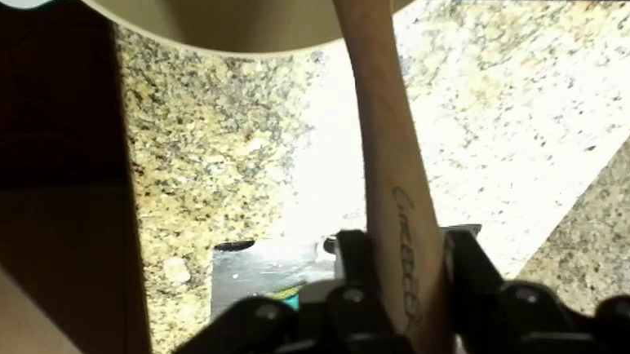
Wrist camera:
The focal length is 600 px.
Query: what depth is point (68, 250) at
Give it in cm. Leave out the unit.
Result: 158.8
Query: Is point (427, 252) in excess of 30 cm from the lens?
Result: No
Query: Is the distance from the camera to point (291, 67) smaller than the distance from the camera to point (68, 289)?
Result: Yes
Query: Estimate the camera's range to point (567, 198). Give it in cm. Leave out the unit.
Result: 84.9
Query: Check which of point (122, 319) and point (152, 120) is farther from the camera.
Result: point (122, 319)
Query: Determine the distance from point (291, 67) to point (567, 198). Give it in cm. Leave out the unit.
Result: 48.8
